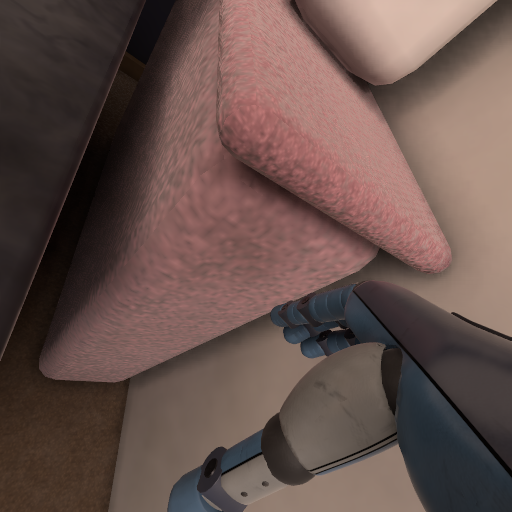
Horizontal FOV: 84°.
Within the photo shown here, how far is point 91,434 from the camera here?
0.792m

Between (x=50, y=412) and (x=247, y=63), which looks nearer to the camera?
(x=247, y=63)

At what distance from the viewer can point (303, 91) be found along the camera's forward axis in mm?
196

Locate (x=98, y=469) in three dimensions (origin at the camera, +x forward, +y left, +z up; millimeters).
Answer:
(769, 427, -579)

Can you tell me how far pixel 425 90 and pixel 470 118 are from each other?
0.297 feet

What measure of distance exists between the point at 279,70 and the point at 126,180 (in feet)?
1.319

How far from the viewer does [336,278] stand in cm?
34.8

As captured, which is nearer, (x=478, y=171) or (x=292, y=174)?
(x=292, y=174)

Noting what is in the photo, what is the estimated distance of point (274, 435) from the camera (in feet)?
0.271

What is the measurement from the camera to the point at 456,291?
11.26 inches

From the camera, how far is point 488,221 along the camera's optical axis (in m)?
0.283

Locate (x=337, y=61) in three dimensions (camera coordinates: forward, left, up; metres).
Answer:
(0.362, -0.104, 0.248)

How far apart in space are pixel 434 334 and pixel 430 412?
1.9 centimetres

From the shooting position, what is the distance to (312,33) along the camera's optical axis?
0.331 metres

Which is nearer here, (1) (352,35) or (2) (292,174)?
(2) (292,174)

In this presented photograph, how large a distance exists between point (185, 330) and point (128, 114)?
83.9 cm

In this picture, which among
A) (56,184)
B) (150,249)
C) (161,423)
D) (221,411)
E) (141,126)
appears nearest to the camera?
(56,184)

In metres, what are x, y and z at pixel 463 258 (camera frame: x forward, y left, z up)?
(0.290, -0.213, -0.003)

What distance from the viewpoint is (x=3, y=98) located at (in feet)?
0.659

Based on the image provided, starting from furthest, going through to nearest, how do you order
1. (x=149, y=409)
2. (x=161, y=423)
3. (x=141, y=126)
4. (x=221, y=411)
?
(x=149, y=409) → (x=161, y=423) → (x=141, y=126) → (x=221, y=411)

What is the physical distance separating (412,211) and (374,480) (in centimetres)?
27.4

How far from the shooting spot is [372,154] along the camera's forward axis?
0.250 m

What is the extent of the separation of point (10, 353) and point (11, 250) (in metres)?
0.829
